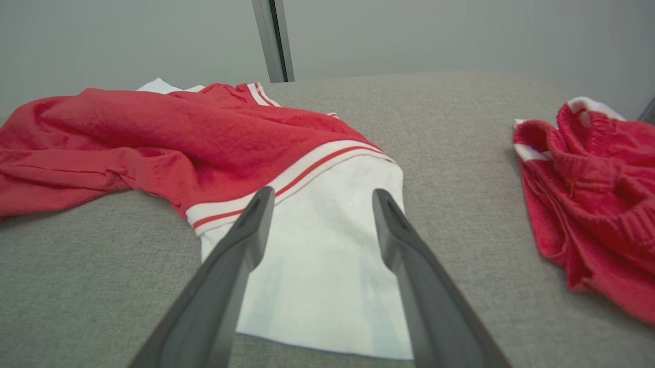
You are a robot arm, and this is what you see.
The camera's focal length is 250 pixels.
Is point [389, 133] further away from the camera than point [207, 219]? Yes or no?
Yes
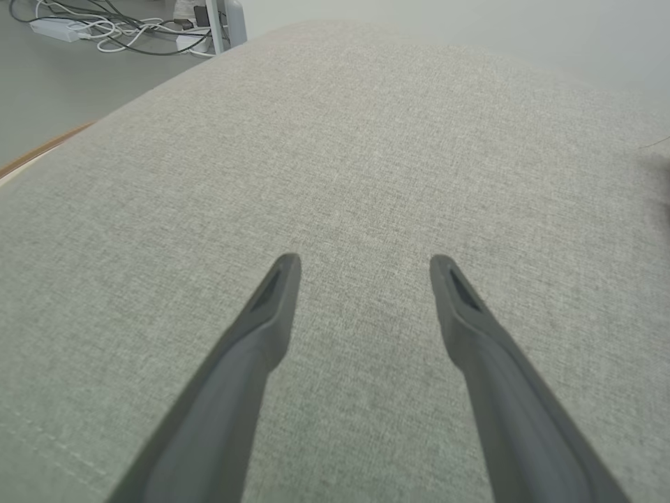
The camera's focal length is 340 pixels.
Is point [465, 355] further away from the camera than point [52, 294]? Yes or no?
No
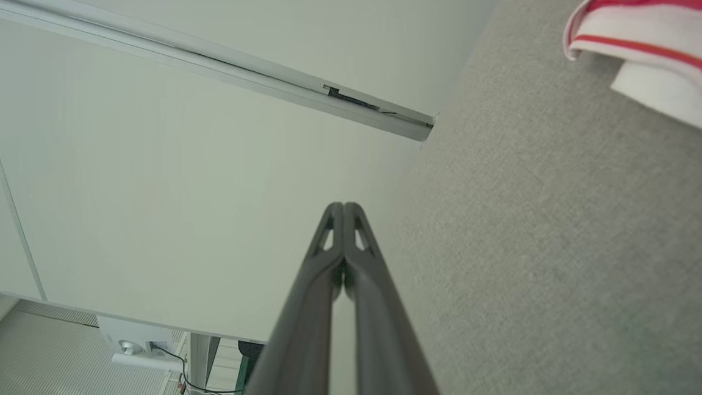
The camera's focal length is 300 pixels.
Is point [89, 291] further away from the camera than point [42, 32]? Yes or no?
Yes
